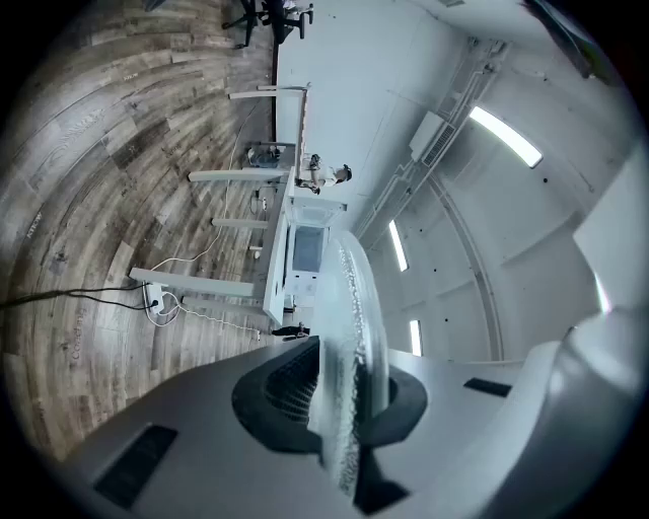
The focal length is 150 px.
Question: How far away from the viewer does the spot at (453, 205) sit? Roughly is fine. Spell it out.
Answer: two hundred seventeen centimetres

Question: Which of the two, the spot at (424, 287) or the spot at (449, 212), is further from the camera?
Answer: the spot at (424, 287)

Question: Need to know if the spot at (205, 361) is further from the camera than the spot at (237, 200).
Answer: no

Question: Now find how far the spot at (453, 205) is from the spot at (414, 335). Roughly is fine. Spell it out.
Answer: two hundred forty centimetres

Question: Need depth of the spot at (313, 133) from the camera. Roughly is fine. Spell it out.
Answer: two hundred fifty-seven centimetres

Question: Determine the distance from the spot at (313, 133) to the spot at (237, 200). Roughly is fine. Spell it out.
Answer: two hundred twenty-seven centimetres

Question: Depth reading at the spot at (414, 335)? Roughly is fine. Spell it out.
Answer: two hundred twenty-four centimetres

